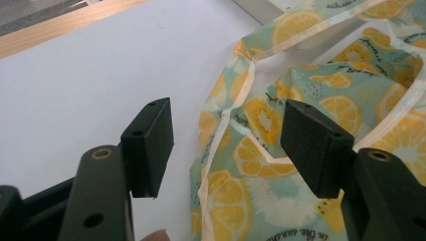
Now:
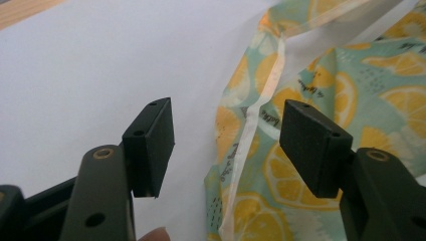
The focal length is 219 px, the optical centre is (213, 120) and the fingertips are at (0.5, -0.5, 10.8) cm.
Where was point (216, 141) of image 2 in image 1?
[199, 137]
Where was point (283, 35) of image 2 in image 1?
[254, 58]
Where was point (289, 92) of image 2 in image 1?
[258, 102]
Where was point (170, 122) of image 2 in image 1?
[169, 122]
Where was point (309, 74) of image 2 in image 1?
[274, 89]
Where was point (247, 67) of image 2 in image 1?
[224, 82]
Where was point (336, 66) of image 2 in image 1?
[290, 82]
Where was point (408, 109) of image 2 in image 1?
[337, 111]
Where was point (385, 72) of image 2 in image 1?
[323, 85]
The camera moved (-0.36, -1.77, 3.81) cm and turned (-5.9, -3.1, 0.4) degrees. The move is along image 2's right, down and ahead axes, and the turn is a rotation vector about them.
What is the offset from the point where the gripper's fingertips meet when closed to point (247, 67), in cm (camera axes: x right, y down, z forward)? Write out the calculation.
In image 1: (224, 82)
Lens distortion: small
Corrected for the turn = (224, 82) rotated by (5.9, 3.1, -0.4) degrees = (236, 58)
Disparity in x = 236 - 247 = -11 px
Pixels from centre = 236 - 213 = 23 px
Depth = (focal length * move right - pixels from centre * move ahead) / disparity = (219 * (-0.36) - 23 * 3.81) / (-11) = (-78.84 - 87.63) / (-11) = -166.47 / (-11) = 15.1 cm
Right of the camera = (x - centre x) * depth / focal length = (247 - 213) * 15.1 / 219 = 2.3 cm
Down from the camera = (y - centre y) * depth / focal length = (67 - 120) * 15.1 / 219 = -3.7 cm
From the fingertips = (right, down, depth) - fingertips = (2.3, -3.7, 15.1) - (0.5, -0.5, 10.8) = (1.8, -3.2, 4.3) cm
Between the fingers? no
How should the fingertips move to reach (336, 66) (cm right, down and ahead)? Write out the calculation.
In image 1: (290, 82)
Lens distortion: small
Corrected for the turn = (290, 82) rotated by (5.9, 3.1, -0.4) degrees = (305, 57)
Disparity in x = 305 - 336 = -31 px
Pixels from centre = 305 - 213 = 92 px
Depth = (focal length * move right - pixels from centre * move ahead) / disparity = (219 * (-0.36) - 92 * 3.81) / (-31) = (-78.84 - 350.52) / (-31) = -429.36 / (-31) = 13.9 cm
Right of the camera = (x - centre x) * depth / focal length = (336 - 213) * 13.9 / 219 = 7.8 cm
Down from the camera = (y - centre y) * depth / focal length = (66 - 120) * 13.9 / 219 = -3.4 cm
From the fingertips = (right, down, depth) - fingertips = (7.8, -3.4, 13.9) - (0.5, -0.5, 10.8) = (7.3, -2.9, 3.1) cm
Between the fingers? no
